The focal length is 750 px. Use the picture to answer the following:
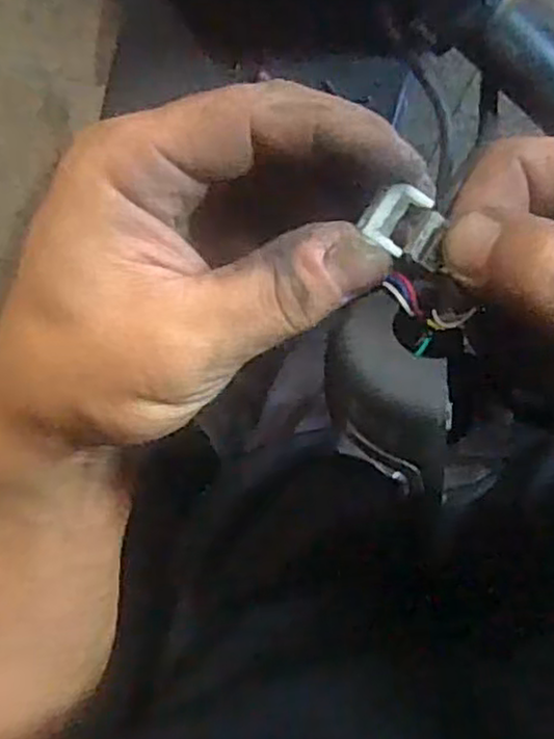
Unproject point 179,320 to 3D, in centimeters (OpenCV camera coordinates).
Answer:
(-2.3, -1.2, 18.2)

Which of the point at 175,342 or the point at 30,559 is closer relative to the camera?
the point at 175,342

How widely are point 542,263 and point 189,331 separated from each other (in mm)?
83

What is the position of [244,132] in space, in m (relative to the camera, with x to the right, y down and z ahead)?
(-0.007, -0.056, 0.175)

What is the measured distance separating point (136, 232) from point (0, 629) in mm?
157

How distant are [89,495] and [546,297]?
0.152 meters

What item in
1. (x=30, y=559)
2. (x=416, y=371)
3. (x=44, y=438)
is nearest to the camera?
(x=416, y=371)

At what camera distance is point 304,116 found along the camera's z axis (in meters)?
0.172

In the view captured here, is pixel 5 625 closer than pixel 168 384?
No

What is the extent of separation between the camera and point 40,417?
0.667ft

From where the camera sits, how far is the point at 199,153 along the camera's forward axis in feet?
0.584

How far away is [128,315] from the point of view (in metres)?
0.184

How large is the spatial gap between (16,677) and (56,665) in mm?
14

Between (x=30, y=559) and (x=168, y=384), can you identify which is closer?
(x=168, y=384)

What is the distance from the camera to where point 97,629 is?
29.8 cm

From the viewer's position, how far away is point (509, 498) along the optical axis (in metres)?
0.272

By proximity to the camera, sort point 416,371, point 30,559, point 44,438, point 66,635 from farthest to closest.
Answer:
point 66,635 > point 30,559 > point 44,438 > point 416,371

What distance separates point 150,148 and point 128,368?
0.053 metres

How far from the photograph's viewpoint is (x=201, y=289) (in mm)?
185

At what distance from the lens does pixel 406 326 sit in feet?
0.666

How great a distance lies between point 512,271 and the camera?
0.547ft

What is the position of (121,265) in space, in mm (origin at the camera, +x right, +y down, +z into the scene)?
(-37, -26, 185)

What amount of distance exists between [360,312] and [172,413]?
0.054m
